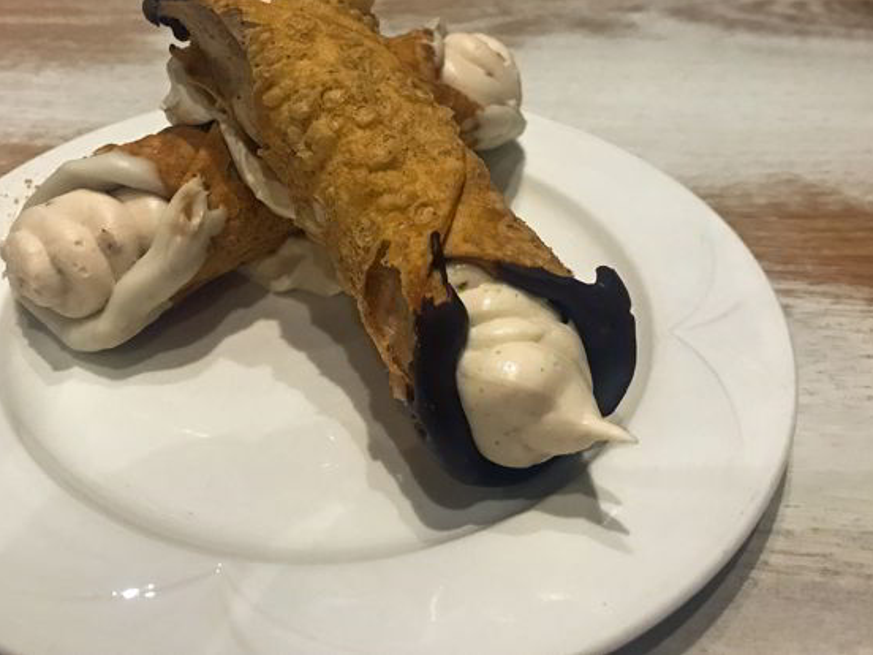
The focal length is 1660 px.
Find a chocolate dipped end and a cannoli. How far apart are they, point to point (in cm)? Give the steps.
Chocolate dipped end: at (445, 394), depth ≈ 33.0 cm
Cannoli: at (410, 215), depth ≈ 35.4 cm
Difference in the image plane ≈ 3.6 cm
Depth difference = 35.4 - 33.0 = 2.4 cm
Distance = sqrt(difference in the image plane^2 + depth difference^2) = sqrt(3.6^2 + 2.4^2) = 4.3 cm
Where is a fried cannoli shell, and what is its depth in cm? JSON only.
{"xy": [358, 146], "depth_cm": 36.4}
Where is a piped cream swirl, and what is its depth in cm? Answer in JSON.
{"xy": [106, 249], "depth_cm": 38.1}
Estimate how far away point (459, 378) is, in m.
0.33
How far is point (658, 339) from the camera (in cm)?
38.0
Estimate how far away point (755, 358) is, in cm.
36.8
